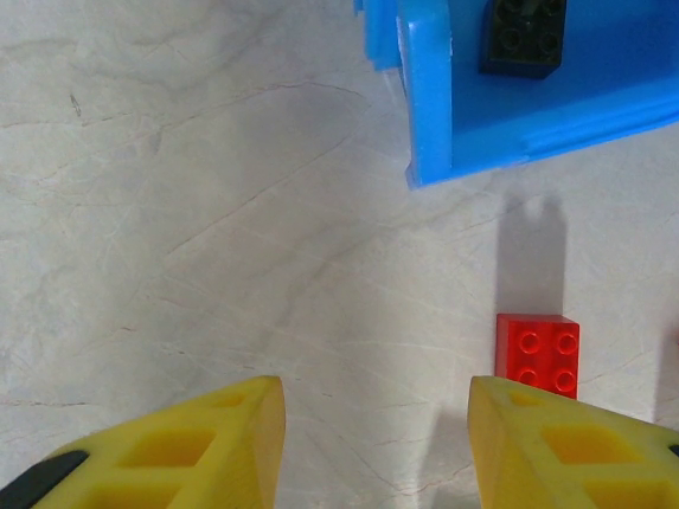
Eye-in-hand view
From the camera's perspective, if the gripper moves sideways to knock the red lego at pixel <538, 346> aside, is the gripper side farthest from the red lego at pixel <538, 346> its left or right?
left

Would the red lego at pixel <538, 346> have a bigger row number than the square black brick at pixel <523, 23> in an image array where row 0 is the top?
yes

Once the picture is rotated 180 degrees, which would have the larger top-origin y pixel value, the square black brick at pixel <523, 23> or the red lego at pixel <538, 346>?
the square black brick

